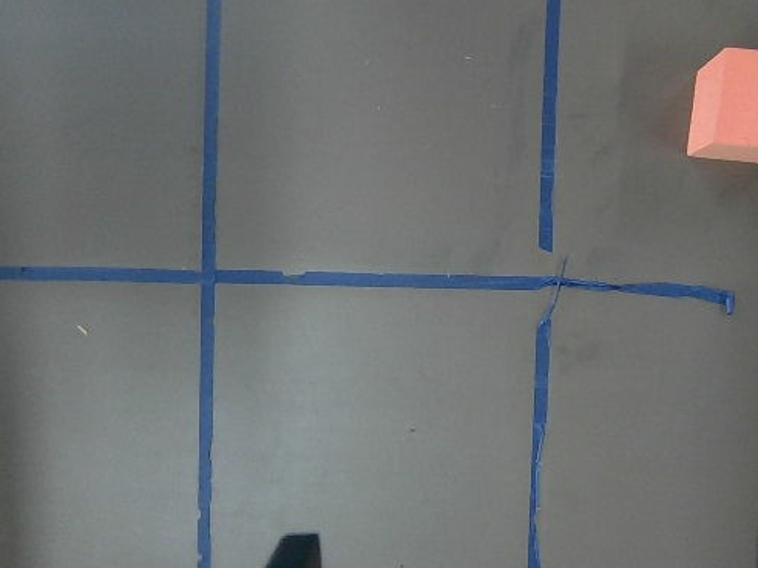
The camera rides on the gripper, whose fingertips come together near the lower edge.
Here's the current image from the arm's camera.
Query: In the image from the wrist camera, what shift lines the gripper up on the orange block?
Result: 15.5 cm right, 14.2 cm up
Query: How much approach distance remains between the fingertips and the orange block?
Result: 30.2 cm
